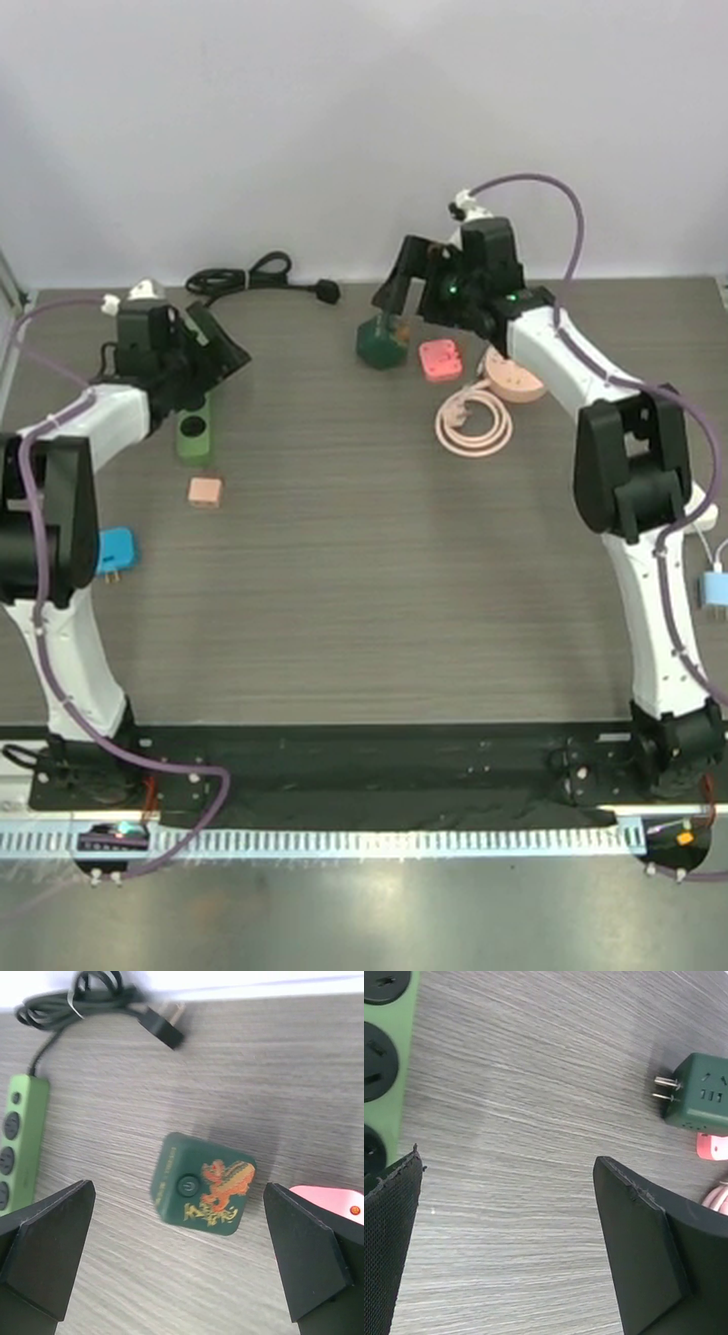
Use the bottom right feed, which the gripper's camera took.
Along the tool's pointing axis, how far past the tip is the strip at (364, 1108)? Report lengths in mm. Approx. 26 mm.
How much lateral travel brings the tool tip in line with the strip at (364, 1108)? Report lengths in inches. From here, 3 in to the left.
